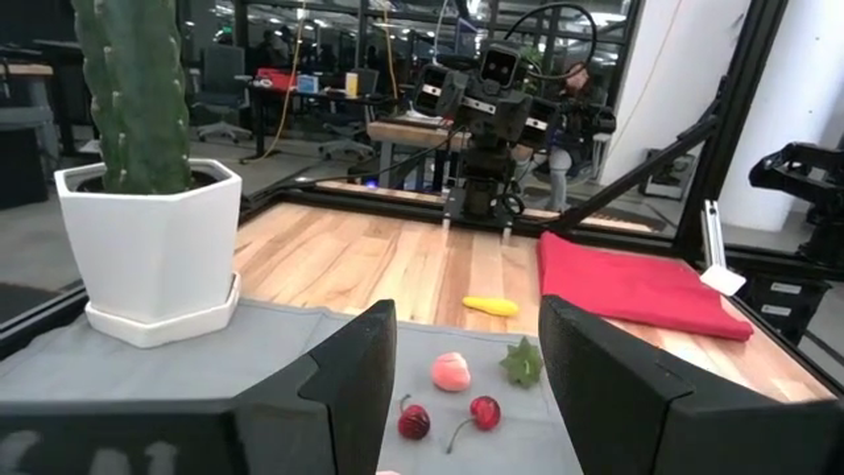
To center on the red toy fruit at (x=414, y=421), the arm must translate left.
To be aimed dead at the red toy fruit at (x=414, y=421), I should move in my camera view down.
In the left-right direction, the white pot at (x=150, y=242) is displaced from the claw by nine inches left.
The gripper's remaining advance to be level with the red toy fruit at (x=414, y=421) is six inches.
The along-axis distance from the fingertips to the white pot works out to eight inches.
